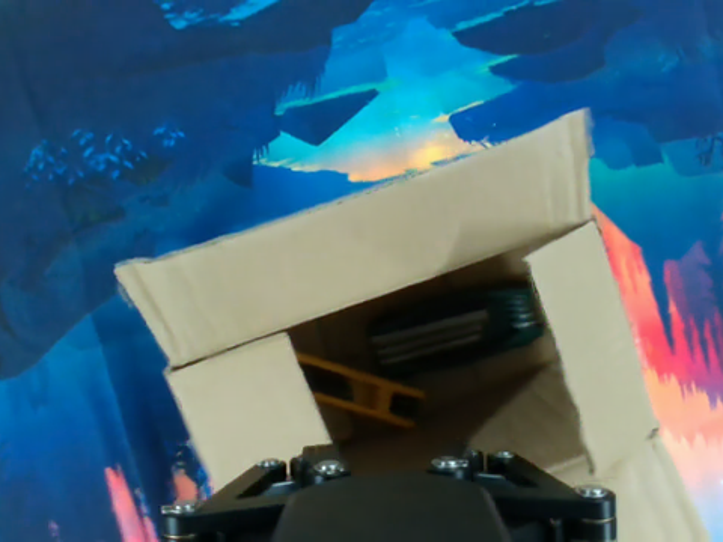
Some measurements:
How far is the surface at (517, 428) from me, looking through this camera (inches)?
14.6
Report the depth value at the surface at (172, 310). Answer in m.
0.297
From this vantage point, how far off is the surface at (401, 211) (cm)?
28.9
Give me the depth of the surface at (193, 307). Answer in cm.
29.7
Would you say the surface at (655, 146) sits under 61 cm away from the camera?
yes
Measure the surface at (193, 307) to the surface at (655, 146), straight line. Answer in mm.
329
